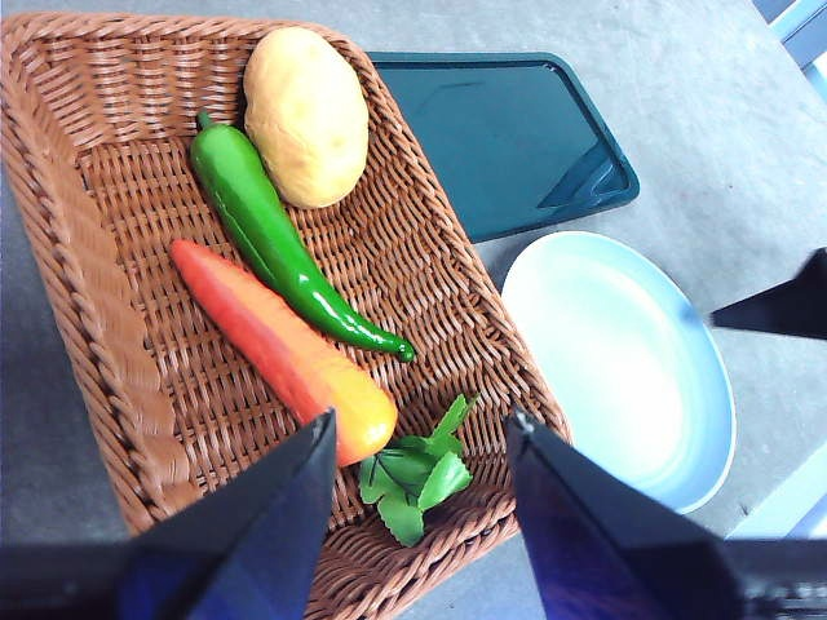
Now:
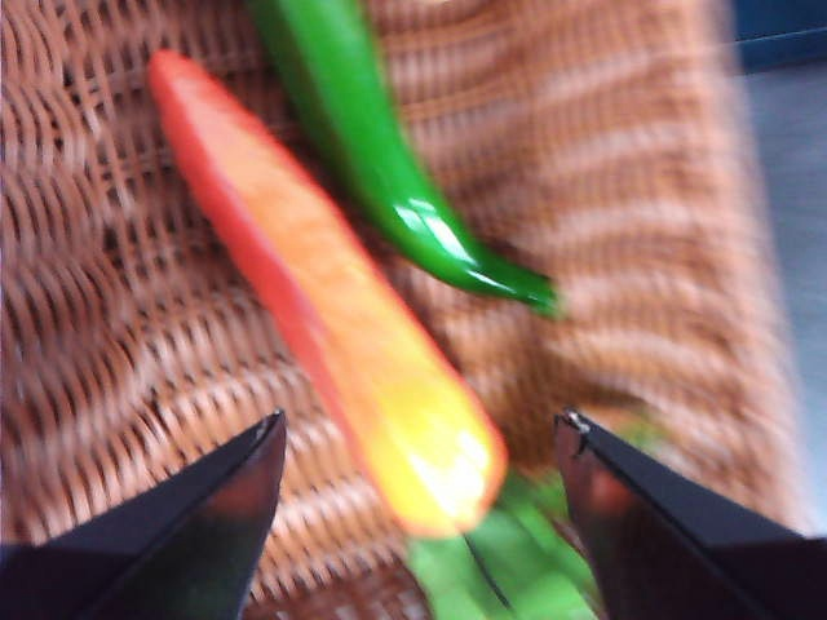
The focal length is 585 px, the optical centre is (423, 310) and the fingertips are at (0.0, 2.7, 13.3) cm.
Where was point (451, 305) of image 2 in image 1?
[357, 361]
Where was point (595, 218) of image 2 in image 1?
[425, 300]
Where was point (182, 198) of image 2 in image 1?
[191, 319]
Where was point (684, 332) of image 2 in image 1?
[486, 341]
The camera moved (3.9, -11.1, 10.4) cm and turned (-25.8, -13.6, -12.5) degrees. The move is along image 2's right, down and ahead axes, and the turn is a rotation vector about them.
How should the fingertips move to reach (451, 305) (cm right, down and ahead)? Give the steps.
Same point in image 1: (357, 361)
Lens distortion: small
Without the rotation = (357, 361) rotated by (25.8, 13.6, 12.5) degrees = (519, 87)
Shift in y = 87 - 305 = -218 px
Pixels from centre = 87 - 310 = -223 px
Depth = (focal length × move down - pixels from centre × move ahead) / shift = (585 × (-11.1) - (-223) × 10.4) / (-218) = (-6493.5 - (-2319.2)) / (-218) = -4174.3 / (-218) = 19.1 cm
Right of the camera = (x - centre x) × depth / focal length = (451 - 423) × 19.1 / 585 = 0.9 cm
Down from the camera = (y - centre y) × depth / focal length = (305 - 310) × 19.1 / 585 = -0.2 cm
Offset = (right, down, depth) - fingertips = (0.9, -0.2, 19.1) - (0.0, 2.7, 13.3) = (0.9, -2.9, 5.8) cm
If I closed now, would that point be between the fingertips? no
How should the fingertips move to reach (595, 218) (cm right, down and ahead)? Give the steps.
Same point in image 1: (425, 300)
Lens distortion: small
Without the rotation = (425, 300) rotated by (25.8, 13.6, 12.5) degrees = (612, 28)
Shift in y = 28 - 218 = -190 px
Pixels from centre = 28 - 310 = -282 px
Depth = (focal length × move down - pixels from centre × move ahead) / shift = (585 × (-11.1) - (-282) × 10.4) / (-190) = (-6493.5 - (-2932.8)) / (-190) = -3560.7 / (-190) = 18.7 cm
Right of the camera = (x - centre x) × depth / focal length = (595 - 423) × 18.7 / 585 = 5.5 cm
Down from the camera = (y - centre y) × depth / focal length = (218 - 310) × 18.7 / 585 = -2.9 cm
Offset = (right, down, depth) - fingertips = (5.5, -2.9, 18.7) - (0.0, 2.7, 13.3) = (5.5, -5.6, 5.4) cm
If I closed now, would that point be between the fingertips? no
